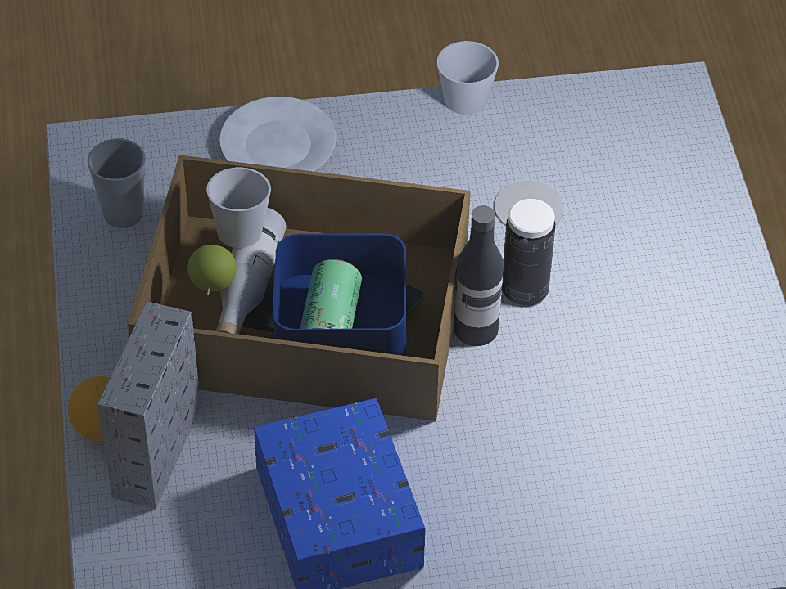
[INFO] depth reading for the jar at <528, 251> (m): 2.83
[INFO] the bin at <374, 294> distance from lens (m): 2.89
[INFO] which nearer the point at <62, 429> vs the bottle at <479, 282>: bottle at <479, 282>
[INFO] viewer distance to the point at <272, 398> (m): 2.82
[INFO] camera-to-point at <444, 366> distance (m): 2.83
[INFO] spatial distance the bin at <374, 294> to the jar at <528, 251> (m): 0.22
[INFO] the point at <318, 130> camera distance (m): 3.12
